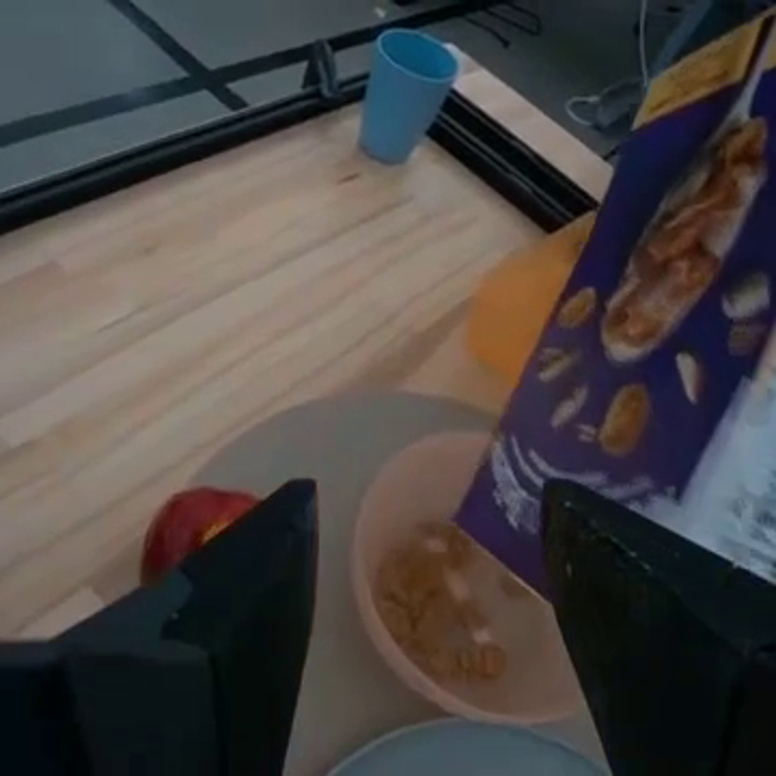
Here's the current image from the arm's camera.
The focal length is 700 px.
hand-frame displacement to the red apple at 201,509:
left: 9.8 centimetres, down: 11.7 centimetres and forward: 21.1 centimetres
